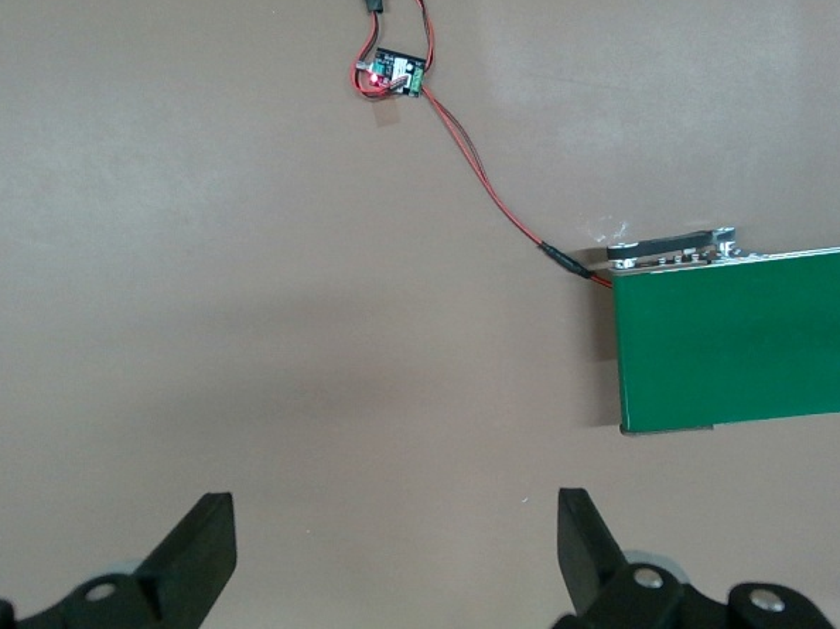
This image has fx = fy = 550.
would 29 cm of forward travel leave the gripper short of the small circuit board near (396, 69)
Yes
Which side would I find the small circuit board on relative to my fingers, left or right?
Looks like left.
Up or down in the image to point at the small circuit board?
Nudge it up.
